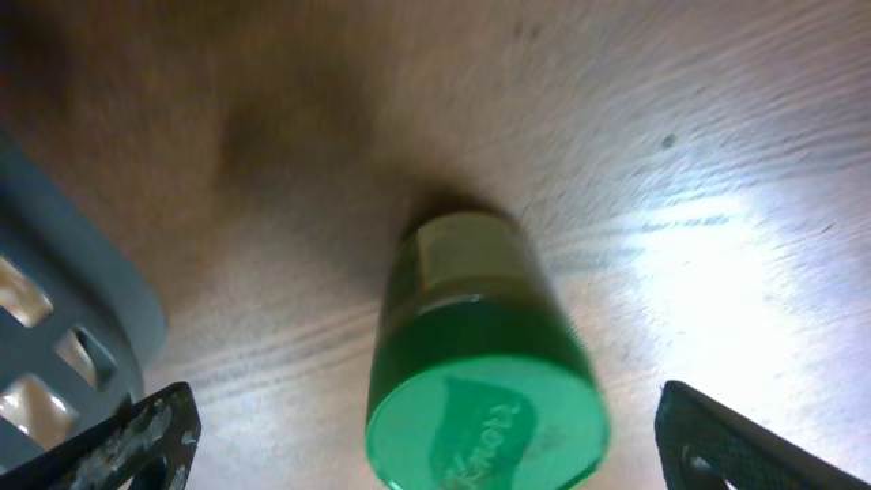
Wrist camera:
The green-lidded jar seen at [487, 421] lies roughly 3 centimeters from the fingertips.
